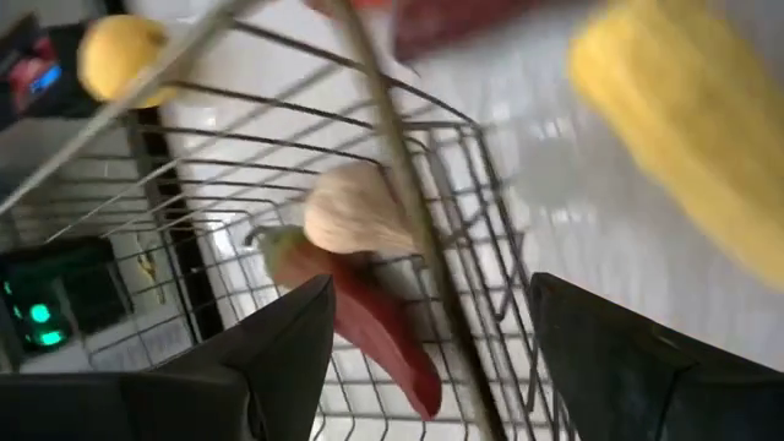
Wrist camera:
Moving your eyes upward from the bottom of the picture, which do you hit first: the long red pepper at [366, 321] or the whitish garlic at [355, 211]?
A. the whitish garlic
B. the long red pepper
B

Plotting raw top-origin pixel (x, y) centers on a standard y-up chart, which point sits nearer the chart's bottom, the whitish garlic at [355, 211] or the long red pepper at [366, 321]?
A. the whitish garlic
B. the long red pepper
A

